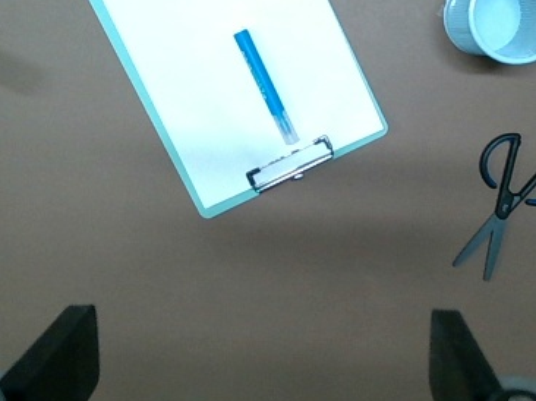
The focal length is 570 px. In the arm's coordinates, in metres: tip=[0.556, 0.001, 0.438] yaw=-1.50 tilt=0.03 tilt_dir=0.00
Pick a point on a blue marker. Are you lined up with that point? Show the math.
Blue marker: at (261, 85)
Spot straight below the gripper: (291, 138)
Offset right in the image ≈ -0.030 m
Offset up in the image ≈ 0.057 m
Image right, in the arm's axes = (cos(yaw), sin(yaw)) = (cos(-1.50), sin(-1.50)) = (0.071, -0.997)
Image up, in the arm's axes = (-sin(yaw), cos(yaw)) = (0.997, 0.071)
Move = offset right · image right + offset up · image up = -0.030 · (0.071, -0.997) + 0.057 · (0.997, 0.071) = (0.055, 0.034) m
Goal = tip + move = (0.556, 0.001) + (0.055, 0.034) = (0.611, 0.035) m
Length of the move = √(0.055² + 0.034²) = 0.065 m
Lined up (within 0.02 m)? 0.065 ≥ 0.02, so no
